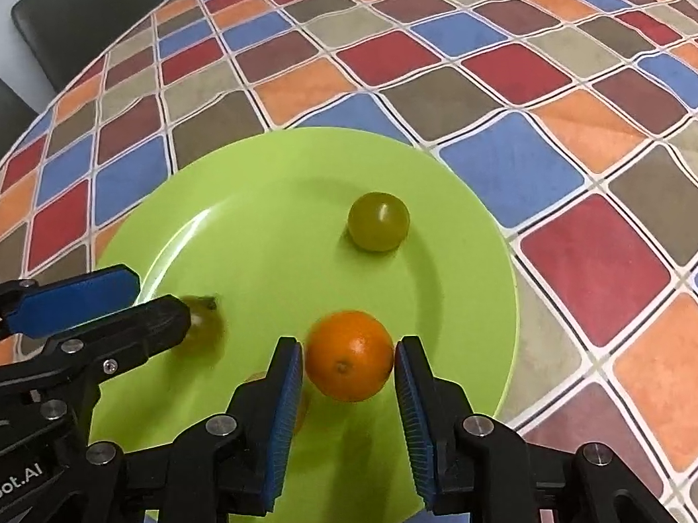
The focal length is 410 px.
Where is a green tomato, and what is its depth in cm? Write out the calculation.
Position in the image: (376, 223)
Edges: (347, 222), (409, 222)
Span in the image = 409 - 347 = 62 px
True span ≈ 2.9 cm
Depth = focal length · true span / span in the image = 410 · 2.9 / 62 = 19.2 cm
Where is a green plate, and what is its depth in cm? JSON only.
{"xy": [248, 226], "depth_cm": 22.1}
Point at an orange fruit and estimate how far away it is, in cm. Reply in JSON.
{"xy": [347, 348], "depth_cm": 11.6}
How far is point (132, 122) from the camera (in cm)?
32.7
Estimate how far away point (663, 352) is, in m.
0.146
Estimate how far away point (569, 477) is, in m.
0.065
